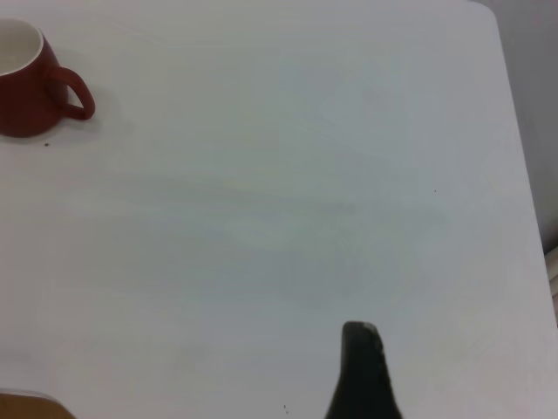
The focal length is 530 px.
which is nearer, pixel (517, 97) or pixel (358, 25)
pixel (358, 25)
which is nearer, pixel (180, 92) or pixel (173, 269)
pixel (173, 269)
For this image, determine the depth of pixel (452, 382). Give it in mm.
around 473 millimetres
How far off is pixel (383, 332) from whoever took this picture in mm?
around 490 millimetres
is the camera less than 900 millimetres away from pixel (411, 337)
yes
